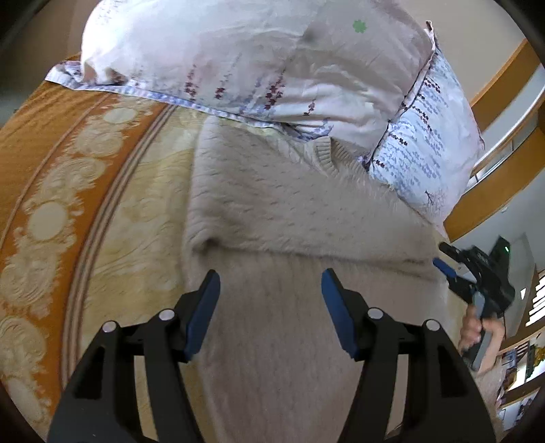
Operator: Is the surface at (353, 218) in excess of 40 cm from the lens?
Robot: No.
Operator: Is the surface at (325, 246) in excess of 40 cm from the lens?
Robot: No.
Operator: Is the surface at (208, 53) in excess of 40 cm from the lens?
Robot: No.
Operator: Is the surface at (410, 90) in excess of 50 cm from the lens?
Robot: No.
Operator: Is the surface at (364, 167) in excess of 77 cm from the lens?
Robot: No.
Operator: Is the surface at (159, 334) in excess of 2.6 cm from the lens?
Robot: Yes.
